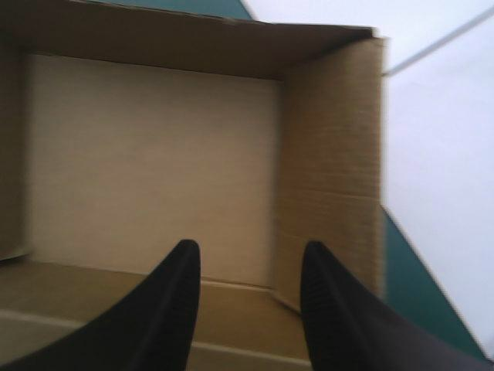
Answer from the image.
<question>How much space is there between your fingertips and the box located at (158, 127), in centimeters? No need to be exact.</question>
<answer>approx 23 cm</answer>
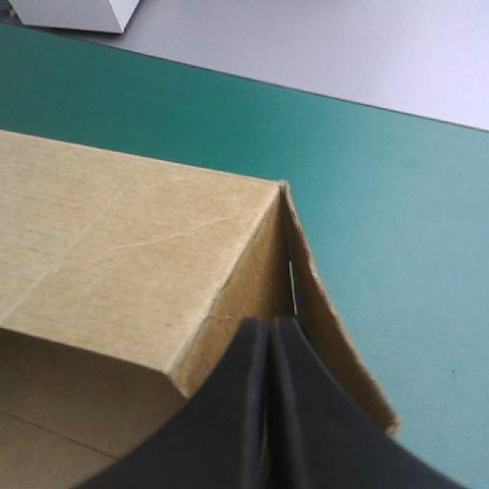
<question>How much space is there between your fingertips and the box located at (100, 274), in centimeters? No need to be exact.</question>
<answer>approx 7 cm</answer>
